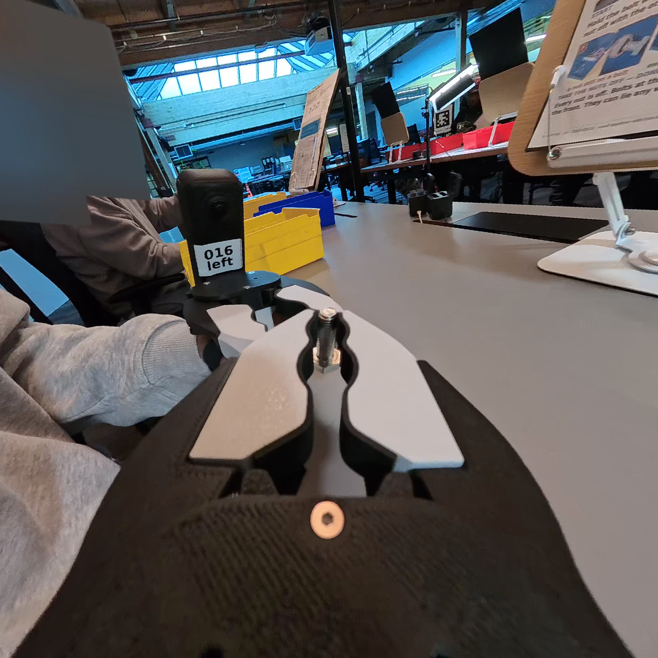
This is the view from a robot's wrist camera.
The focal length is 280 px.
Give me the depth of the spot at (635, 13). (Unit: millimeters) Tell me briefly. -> Roughly 245 mm.
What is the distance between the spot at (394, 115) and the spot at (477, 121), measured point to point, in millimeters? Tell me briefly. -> Approximately 670 mm.
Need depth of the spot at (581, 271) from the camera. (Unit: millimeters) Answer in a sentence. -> The spot at (581, 271) sits about 341 mm away.
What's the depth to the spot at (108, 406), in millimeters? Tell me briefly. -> Estimated at 297 mm.
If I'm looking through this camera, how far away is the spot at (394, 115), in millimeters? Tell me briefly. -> Roughly 2371 mm from the viewpoint.
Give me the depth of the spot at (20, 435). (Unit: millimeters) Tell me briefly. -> Close to 224 mm.
